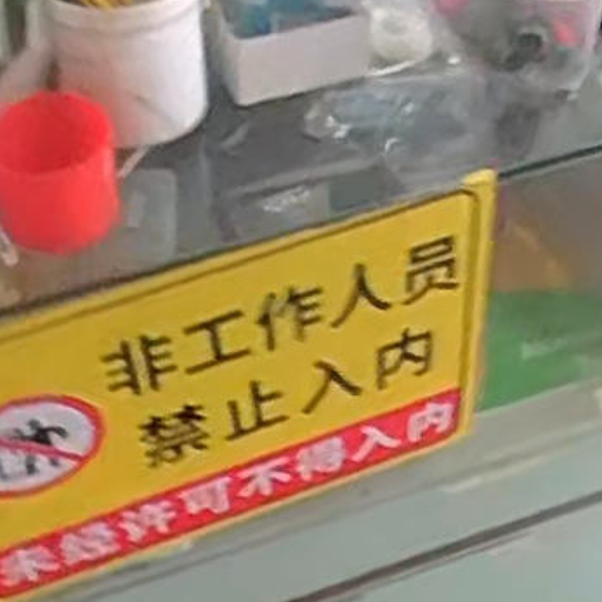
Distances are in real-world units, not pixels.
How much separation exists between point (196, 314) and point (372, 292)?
0.106 meters

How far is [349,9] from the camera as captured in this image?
665 mm

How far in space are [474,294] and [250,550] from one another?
255mm

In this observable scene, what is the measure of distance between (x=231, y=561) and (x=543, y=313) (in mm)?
331

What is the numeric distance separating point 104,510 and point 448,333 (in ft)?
0.775

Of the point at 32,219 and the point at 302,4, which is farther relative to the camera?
the point at 302,4

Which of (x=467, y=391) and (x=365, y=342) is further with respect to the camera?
(x=467, y=391)

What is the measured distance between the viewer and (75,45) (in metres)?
0.594

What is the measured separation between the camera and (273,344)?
66.1 cm

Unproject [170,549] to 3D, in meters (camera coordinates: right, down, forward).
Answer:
(-0.086, 0.163, 0.769)

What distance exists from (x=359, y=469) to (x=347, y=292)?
17.7cm

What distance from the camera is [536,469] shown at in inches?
35.37

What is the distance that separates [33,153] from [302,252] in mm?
152

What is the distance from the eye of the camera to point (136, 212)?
869 mm

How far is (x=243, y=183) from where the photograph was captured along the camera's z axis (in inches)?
35.48

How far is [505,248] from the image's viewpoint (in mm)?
1052

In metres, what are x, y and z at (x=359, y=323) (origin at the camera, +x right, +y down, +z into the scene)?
(0.034, 0.013, 0.679)

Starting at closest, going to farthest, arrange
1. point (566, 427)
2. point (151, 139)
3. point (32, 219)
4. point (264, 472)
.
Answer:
point (32, 219), point (151, 139), point (264, 472), point (566, 427)

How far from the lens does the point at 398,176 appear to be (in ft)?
3.114

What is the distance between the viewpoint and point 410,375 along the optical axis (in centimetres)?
73.4

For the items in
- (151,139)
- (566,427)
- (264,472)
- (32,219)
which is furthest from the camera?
(566,427)

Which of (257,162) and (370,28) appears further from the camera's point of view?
(257,162)

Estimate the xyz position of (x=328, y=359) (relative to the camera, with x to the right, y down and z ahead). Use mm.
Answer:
(16, 35, 690)
